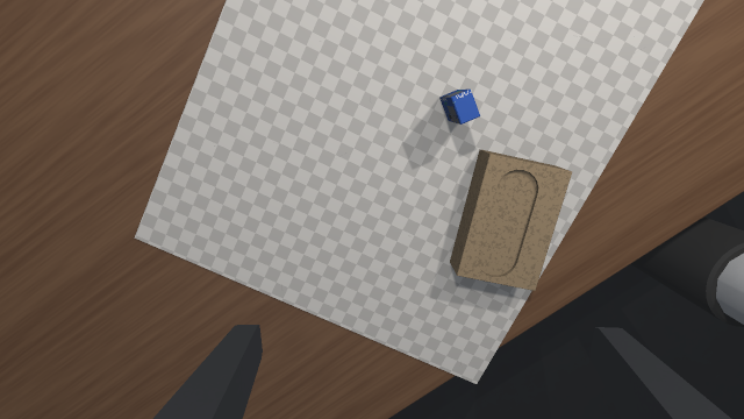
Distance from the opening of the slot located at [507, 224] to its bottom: 0.2 inches
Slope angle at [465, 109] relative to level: 0°
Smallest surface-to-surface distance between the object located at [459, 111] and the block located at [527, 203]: 1.4 inches
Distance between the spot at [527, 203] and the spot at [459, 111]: 4.3 inches
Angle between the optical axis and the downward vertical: 13°
